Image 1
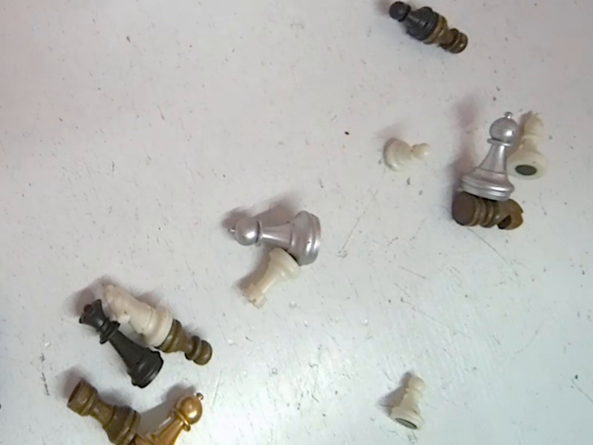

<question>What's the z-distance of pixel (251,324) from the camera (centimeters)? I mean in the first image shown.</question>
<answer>About 28.0 centimetres.</answer>
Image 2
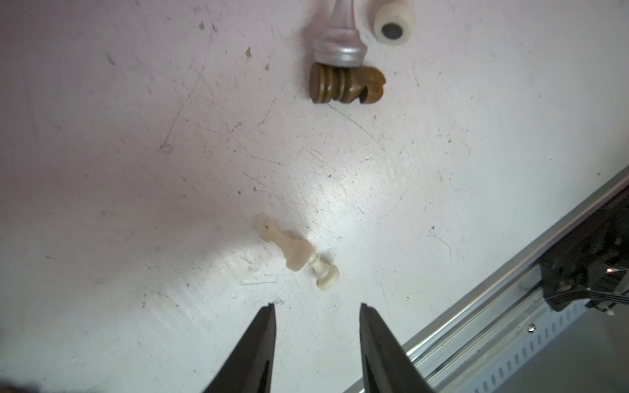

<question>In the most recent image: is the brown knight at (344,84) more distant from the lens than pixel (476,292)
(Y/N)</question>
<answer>N</answer>
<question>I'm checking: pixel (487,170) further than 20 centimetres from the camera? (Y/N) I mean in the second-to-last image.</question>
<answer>Y</answer>
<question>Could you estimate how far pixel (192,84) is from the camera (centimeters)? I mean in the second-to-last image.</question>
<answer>26.7 centimetres or so.</answer>
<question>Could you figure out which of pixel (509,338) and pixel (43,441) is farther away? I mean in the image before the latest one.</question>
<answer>The farther one is pixel (509,338).</answer>
